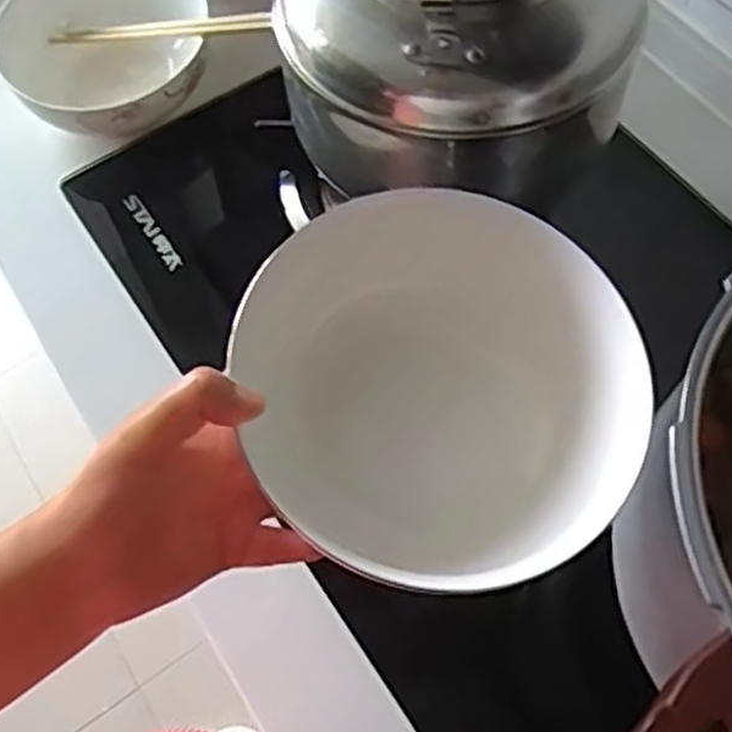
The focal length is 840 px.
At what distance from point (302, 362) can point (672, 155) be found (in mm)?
535

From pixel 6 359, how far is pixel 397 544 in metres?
1.311

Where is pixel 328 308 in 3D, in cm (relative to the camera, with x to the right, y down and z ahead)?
(-1.8, -2.9, 40.1)

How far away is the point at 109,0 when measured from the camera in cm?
74.9

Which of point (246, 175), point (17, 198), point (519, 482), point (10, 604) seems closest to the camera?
point (10, 604)

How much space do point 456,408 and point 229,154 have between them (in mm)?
521

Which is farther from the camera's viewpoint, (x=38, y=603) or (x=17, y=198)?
(x=17, y=198)

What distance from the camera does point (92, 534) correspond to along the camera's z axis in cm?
34.1

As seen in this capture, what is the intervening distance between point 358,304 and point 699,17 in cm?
50.7

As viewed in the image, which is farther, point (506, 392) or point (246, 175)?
point (246, 175)

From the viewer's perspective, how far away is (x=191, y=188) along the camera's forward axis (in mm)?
843

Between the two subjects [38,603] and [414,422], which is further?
[414,422]

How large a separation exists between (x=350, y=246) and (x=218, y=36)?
0.403m

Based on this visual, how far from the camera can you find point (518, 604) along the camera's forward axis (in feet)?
2.284

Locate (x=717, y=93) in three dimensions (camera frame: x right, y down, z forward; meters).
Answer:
(0.314, -0.244, 0.735)

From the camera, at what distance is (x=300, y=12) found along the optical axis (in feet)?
1.685

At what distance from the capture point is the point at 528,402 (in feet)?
1.320

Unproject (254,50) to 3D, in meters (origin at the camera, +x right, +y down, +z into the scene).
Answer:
(-0.100, -0.284, 0.731)

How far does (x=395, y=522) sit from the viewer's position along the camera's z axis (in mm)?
411

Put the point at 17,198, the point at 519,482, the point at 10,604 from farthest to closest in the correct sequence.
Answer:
1. the point at 17,198
2. the point at 519,482
3. the point at 10,604

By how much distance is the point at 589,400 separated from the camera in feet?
1.284

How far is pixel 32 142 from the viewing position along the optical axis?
1.266m
